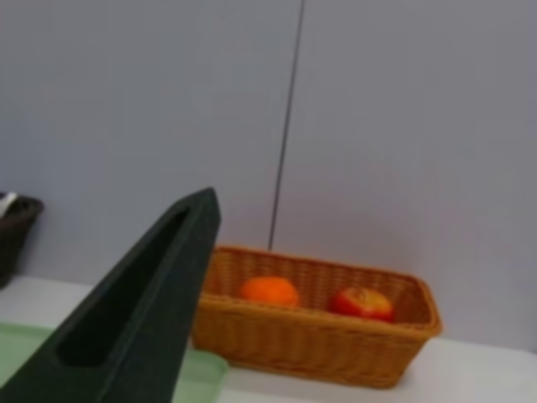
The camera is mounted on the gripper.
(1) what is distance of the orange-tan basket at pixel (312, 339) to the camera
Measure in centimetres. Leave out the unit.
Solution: 54.2
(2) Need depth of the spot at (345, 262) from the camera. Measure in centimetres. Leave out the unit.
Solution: 70.9
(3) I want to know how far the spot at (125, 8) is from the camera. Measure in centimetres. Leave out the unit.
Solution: 69.4
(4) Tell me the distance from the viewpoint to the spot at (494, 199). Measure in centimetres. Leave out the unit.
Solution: 66.1
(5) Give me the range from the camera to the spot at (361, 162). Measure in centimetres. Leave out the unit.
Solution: 68.0
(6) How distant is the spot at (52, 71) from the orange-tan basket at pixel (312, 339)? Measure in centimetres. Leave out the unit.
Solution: 46.3
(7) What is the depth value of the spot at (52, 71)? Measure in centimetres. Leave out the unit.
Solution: 72.3
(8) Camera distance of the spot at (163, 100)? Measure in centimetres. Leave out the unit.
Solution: 70.6
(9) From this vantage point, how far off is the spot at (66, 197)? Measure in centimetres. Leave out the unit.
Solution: 75.2
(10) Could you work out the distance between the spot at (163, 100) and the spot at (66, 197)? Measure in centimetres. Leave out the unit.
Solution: 18.3
